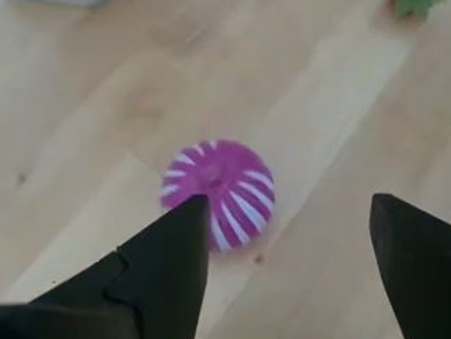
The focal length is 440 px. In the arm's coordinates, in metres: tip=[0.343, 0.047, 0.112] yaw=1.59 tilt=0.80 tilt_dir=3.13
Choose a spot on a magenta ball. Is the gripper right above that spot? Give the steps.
Magenta ball: pixel (218, 170)
Going straight down, the gripper lands at: (268, 285)
Offset right in the picture ≈ -0.024 m
Offset up in the picture ≈ 0.044 m
Picture right, in the arm's axes = (cos(yaw), sin(yaw)) = (cos(1.59), sin(1.59)) = (-0.019, 1.000)
Picture up, in the arm's axes = (-sin(yaw), cos(yaw)) = (-1.000, -0.019)
Move = offset right · picture right + offset up · picture up = -0.024 · (-0.019, 1.000) + 0.044 · (-1.000, -0.019) = (-0.044, -0.025) m
Target = tip + move = (0.343, 0.047) + (-0.044, -0.025) = (0.299, 0.022) m
Distance to move = √((-0.044)² + (-0.025)²) = 0.051 m
Lined up (within 0.02 m)? 0.051 ≥ 0.02, so no
